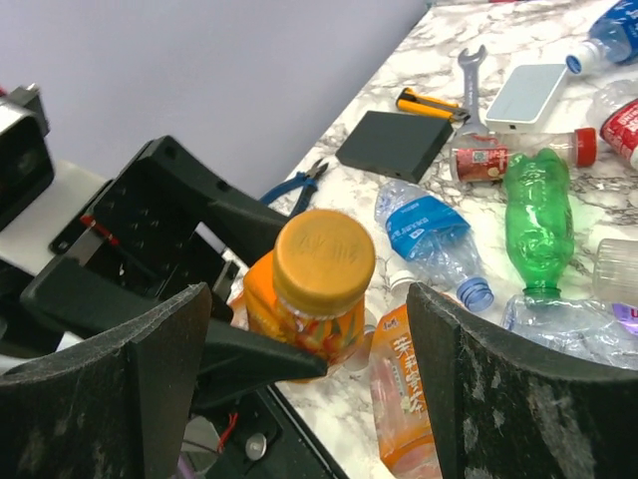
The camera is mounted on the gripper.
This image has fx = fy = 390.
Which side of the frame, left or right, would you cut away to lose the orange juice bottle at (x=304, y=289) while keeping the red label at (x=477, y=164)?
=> left
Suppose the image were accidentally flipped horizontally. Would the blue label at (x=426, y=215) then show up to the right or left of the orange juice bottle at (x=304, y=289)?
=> left
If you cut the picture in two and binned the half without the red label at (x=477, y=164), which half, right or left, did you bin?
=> left
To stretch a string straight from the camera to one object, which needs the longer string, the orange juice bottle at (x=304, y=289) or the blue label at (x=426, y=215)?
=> the blue label
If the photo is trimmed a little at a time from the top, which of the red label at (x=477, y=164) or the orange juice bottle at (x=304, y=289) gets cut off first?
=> the red label
